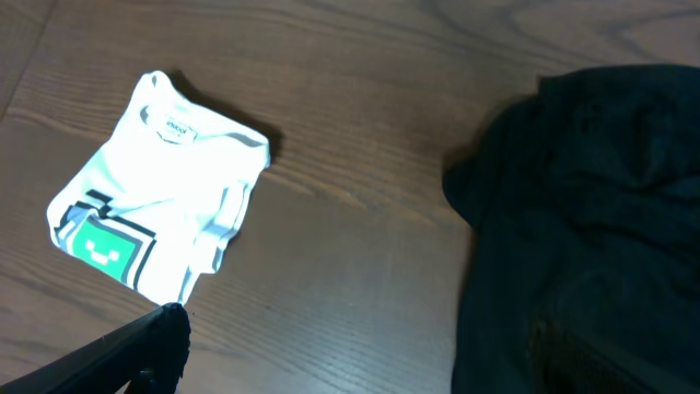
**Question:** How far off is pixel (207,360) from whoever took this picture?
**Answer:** 37.1 cm.

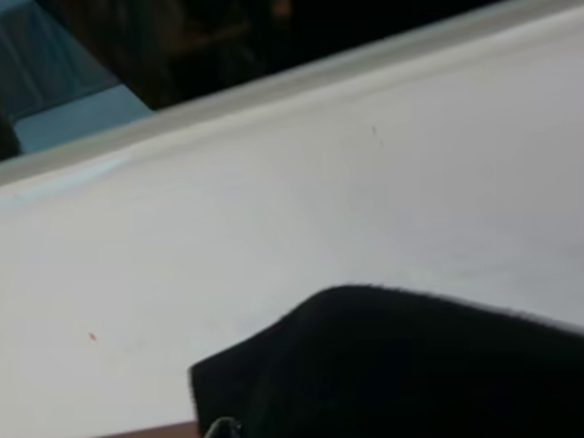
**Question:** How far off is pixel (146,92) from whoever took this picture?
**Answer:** 54.9 cm.

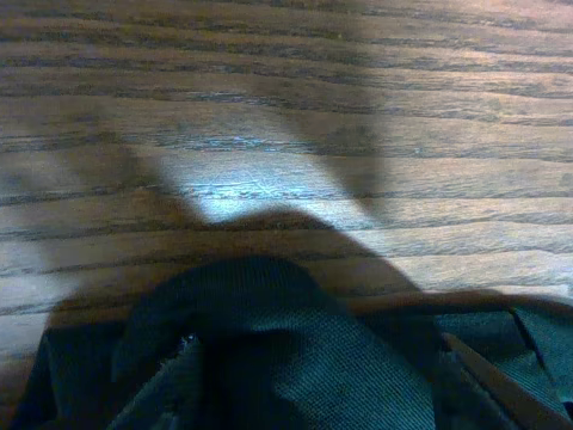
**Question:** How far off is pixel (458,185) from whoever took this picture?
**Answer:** 11.6 cm.

